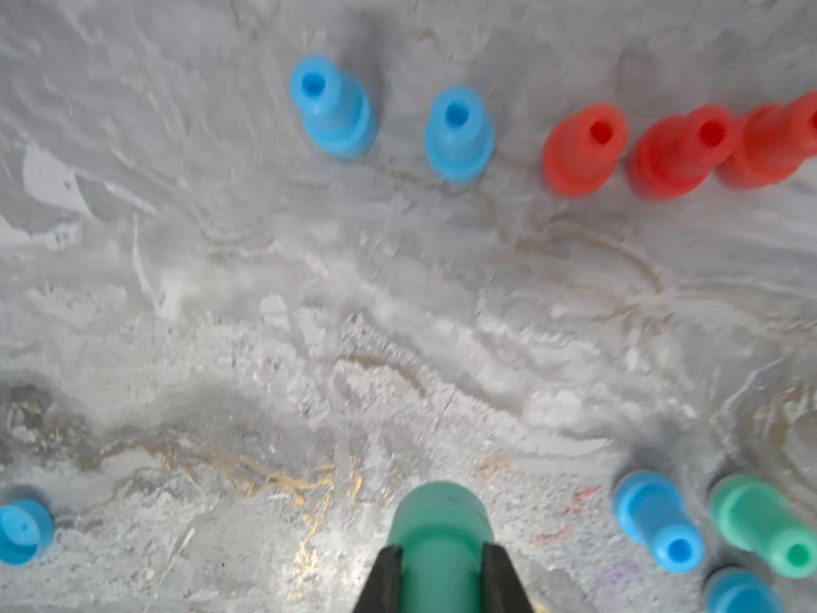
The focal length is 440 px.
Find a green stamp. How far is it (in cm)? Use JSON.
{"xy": [764, 526], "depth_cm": 15.5}
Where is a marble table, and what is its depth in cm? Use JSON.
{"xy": [244, 318], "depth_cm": 18.8}
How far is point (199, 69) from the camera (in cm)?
18.1
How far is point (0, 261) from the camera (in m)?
0.193
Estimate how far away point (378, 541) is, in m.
0.192
